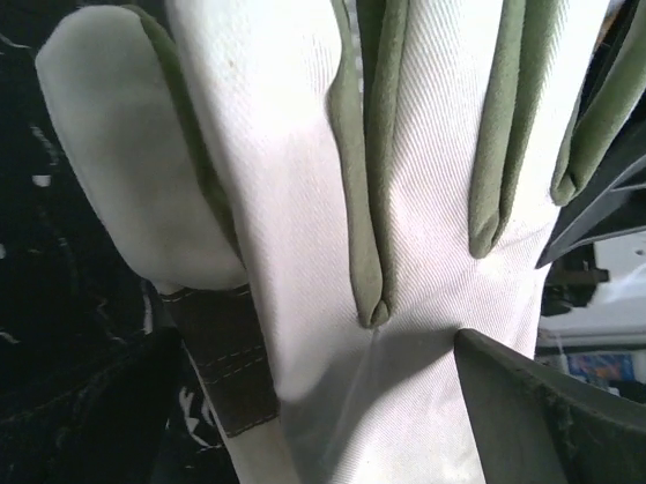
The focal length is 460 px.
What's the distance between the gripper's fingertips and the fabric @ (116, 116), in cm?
8.8 centimeters

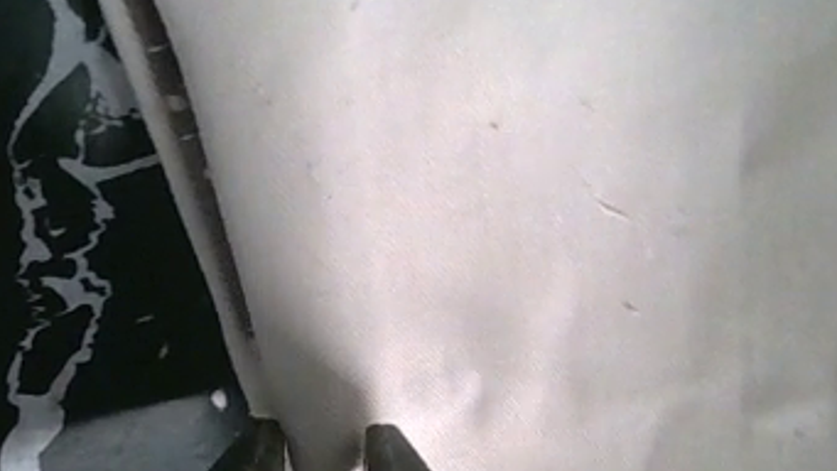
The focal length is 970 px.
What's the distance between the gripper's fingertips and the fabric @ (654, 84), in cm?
7.4 centimeters

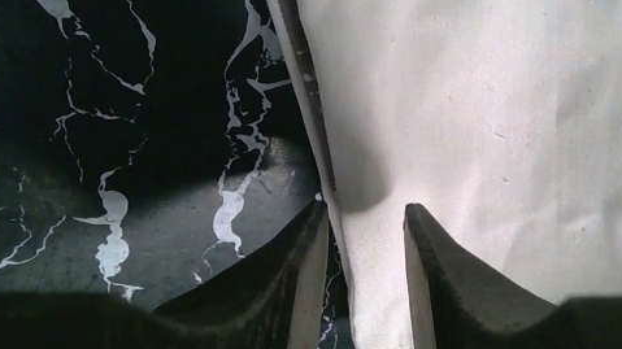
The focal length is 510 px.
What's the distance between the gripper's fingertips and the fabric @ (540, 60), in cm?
7.4 centimeters

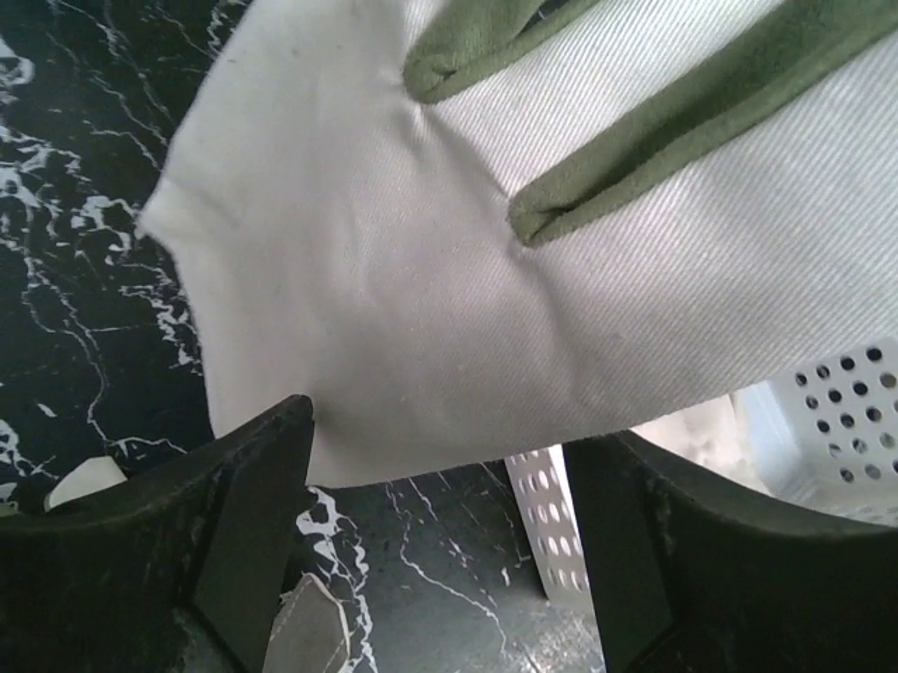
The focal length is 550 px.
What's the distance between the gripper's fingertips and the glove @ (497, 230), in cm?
6.4 centimeters

